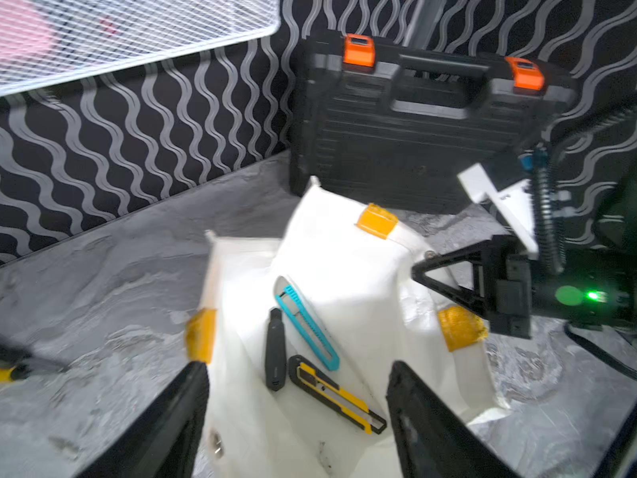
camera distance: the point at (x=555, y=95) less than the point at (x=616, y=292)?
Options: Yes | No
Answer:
No
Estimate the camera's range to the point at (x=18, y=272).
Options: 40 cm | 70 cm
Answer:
40 cm
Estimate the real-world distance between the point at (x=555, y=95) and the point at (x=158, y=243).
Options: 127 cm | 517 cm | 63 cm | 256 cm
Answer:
63 cm
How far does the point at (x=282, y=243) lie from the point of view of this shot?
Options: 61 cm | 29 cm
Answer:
29 cm
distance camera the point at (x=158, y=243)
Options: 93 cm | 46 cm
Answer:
46 cm
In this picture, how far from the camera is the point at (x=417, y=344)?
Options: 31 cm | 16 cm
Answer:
31 cm
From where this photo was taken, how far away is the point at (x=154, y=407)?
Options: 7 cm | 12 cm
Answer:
7 cm
